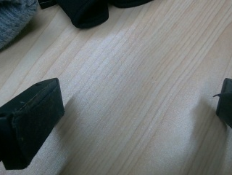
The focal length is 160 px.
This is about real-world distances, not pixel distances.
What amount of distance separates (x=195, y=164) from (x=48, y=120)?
0.078m

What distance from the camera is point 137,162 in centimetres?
8.4

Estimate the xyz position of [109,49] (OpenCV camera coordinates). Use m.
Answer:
(-0.004, -0.027, 0.113)

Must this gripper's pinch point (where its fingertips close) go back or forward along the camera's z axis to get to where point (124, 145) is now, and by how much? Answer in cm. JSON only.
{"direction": "back", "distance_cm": 2.2}

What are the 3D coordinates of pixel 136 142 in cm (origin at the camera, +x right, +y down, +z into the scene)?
(1.2, 3.1, 8.8)

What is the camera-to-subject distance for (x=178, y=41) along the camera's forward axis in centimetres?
11.1

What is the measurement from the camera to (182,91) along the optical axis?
0.097 meters

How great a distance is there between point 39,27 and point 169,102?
0.363ft

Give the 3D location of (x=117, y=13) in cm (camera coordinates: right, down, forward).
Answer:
(0.2, -5.9, 12.5)

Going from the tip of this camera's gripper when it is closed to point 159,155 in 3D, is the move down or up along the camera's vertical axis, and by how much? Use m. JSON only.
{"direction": "down", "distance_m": 0.035}

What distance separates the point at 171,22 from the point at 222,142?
0.090 metres

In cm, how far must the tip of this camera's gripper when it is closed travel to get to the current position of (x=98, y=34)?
5.3

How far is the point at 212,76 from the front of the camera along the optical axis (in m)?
0.099

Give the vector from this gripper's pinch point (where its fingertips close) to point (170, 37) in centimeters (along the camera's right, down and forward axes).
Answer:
(2.1, -3.9, 0.3)

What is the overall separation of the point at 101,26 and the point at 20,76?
0.066 m

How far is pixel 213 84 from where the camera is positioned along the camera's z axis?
0.097 m

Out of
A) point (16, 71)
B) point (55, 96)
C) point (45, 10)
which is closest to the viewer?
point (55, 96)

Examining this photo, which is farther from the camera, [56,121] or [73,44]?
[73,44]

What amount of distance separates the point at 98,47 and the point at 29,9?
0.048 m

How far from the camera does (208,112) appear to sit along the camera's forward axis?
0.091 meters

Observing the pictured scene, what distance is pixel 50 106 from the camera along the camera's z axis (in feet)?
0.249

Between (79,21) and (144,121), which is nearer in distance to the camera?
(144,121)

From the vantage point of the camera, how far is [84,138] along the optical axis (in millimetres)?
91

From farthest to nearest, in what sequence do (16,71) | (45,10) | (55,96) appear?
(45,10) > (16,71) > (55,96)

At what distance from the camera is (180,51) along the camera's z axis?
108mm

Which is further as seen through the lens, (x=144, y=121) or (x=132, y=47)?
(x=132, y=47)

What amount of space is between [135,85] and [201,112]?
0.145ft
